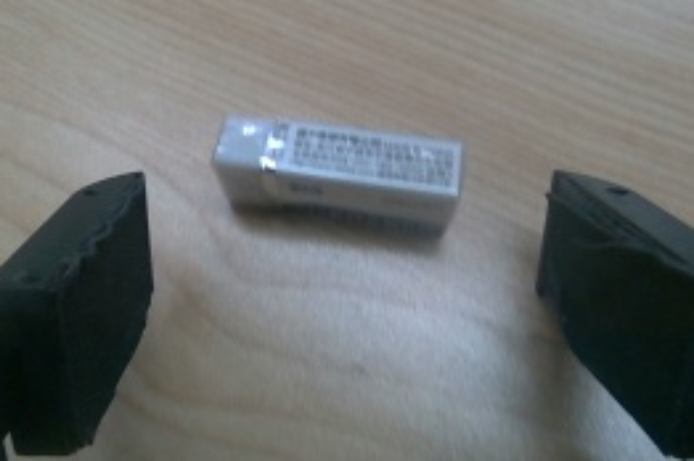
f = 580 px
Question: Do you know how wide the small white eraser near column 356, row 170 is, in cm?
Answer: 1.5 centimeters

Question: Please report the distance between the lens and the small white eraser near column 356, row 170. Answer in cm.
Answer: 9.8 centimeters

